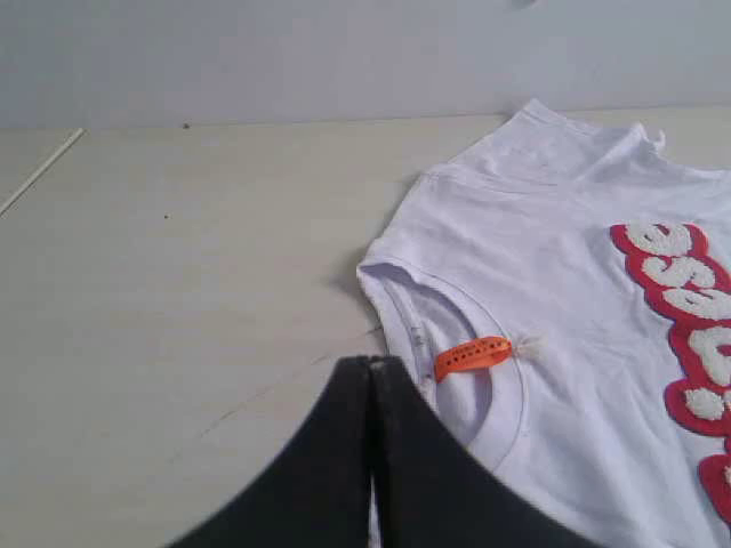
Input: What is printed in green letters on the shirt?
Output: The letters are white on red, not green.
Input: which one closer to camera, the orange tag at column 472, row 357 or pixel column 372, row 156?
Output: That's the orange tag at column 472, row 357.
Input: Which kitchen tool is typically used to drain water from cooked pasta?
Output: A colander
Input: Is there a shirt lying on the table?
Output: Yes, a white shirt is lying on the table.
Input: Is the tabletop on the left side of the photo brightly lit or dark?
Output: Bright
